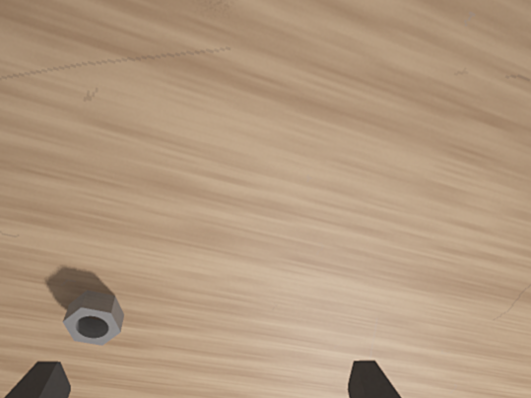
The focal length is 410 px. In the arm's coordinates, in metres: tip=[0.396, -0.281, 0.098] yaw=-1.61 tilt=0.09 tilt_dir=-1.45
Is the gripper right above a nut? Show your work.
Nut: at (94, 326)
Where the gripper would land: (205, 242)
Gap right in the image ≈ -0.049 m
Gap up in the image ≈ -0.037 m
Image right, in the arm's axes = (cos(yaw), sin(yaw)) = (cos(-1.61), sin(-1.61)) = (-0.039, -0.999)
Image up, in the arm's axes = (-sin(yaw), cos(yaw)) = (0.999, -0.039)
Move = gap right · image right + gap up · image up = -0.049 · (-0.039, -0.999) + (-0.037) · (0.999, -0.039) = (-0.035, 0.050) m
Target = tip + move = (0.396, -0.281) + (-0.035, 0.050) = (0.361, -0.231) m
Length of the move = √((-0.035)² + 0.050²) = 0.061 m
Lined up (within 0.02 m)? 0.061 ≥ 0.02, so no
